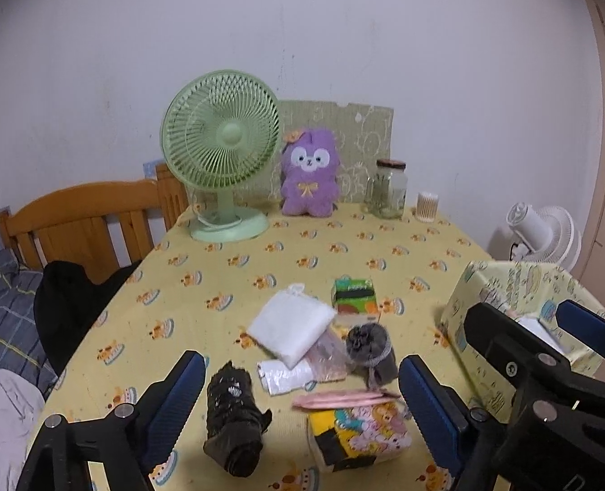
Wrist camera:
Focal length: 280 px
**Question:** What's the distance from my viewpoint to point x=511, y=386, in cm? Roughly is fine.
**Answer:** Approximately 16cm.

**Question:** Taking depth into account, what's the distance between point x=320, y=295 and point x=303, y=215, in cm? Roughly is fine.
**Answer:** Approximately 32cm.

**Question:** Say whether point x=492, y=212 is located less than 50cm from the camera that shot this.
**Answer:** No.

